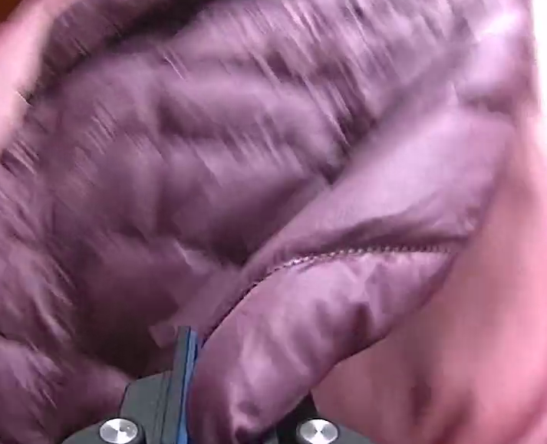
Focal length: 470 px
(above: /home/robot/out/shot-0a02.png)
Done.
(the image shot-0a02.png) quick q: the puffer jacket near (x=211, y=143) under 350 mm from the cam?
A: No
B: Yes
B
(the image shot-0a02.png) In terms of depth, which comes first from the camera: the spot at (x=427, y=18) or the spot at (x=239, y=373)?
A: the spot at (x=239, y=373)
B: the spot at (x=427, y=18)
A
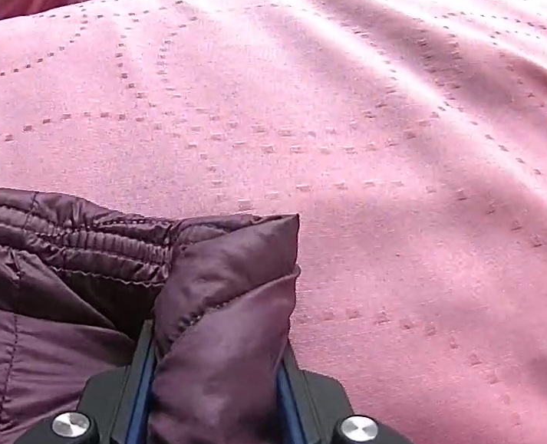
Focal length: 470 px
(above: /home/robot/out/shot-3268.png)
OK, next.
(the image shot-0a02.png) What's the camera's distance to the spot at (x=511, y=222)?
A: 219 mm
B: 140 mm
B
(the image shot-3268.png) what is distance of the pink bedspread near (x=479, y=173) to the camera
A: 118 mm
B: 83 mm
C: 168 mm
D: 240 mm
C
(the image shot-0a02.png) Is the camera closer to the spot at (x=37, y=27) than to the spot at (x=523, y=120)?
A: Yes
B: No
B
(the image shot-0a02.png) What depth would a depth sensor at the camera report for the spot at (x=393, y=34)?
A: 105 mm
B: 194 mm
B
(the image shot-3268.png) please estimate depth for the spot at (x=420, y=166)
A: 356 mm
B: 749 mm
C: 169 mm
C
